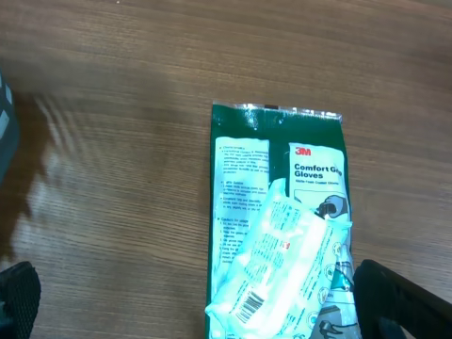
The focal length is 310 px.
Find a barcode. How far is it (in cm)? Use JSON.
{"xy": [252, 302], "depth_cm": 22.4}
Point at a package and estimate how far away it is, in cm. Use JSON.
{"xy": [276, 282], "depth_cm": 22.7}
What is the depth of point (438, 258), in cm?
28.9
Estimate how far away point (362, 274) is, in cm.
8.8
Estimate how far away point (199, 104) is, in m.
0.315
